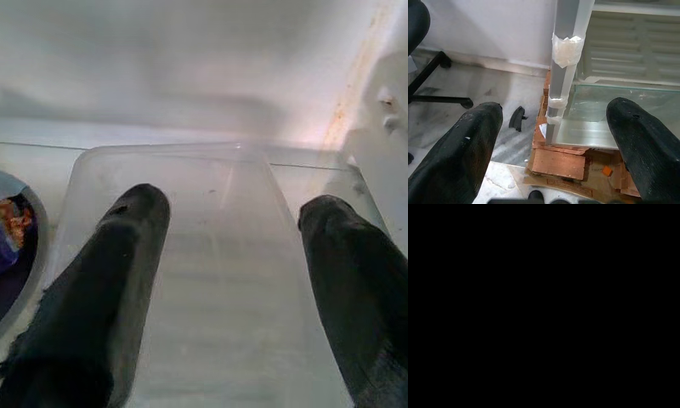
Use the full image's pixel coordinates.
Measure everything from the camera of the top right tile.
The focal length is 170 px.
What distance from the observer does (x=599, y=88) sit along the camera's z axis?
0.378 meters

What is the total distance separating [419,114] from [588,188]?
871 mm

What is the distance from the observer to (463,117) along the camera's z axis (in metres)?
0.078

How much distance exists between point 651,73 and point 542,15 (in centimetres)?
44.9

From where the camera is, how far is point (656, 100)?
411 millimetres

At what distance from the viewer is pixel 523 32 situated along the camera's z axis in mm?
729

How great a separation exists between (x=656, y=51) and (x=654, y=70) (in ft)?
0.186

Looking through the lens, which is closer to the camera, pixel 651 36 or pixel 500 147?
pixel 651 36

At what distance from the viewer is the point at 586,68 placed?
36.9 centimetres

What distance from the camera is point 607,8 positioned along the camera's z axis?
0.220 metres

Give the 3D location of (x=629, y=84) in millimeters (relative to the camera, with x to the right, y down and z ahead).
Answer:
(172, -37, 354)

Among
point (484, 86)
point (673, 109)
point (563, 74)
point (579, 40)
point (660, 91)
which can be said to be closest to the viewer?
point (579, 40)

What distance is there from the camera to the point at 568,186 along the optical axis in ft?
2.244

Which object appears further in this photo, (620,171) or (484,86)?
(484,86)

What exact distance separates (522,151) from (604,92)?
1.691 ft

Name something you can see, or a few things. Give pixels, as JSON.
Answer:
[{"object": "glass-covered drawer", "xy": [590, 109]}]

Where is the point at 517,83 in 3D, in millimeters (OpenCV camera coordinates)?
(-153, -100, 927)

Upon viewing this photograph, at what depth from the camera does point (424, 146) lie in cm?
80.8
